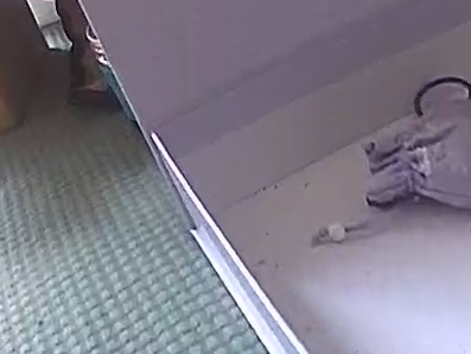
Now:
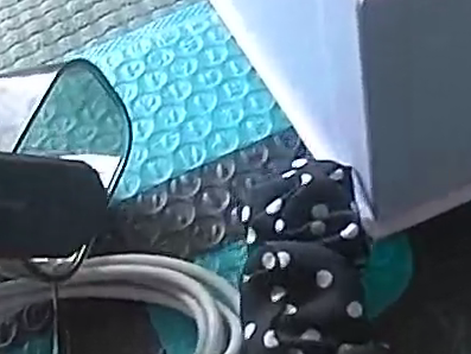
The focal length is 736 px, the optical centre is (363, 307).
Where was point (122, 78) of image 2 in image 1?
out of view
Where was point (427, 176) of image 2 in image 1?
out of view
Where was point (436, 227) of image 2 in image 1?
out of view
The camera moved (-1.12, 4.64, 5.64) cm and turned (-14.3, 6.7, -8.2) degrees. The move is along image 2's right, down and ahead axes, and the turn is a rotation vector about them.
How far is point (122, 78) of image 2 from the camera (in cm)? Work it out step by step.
In image 1: out of view, so can't triangulate
Depth ~ 19.1 cm
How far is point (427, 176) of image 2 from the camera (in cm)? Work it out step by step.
In image 1: out of view, so can't triangulate
Depth ~ 14.8 cm
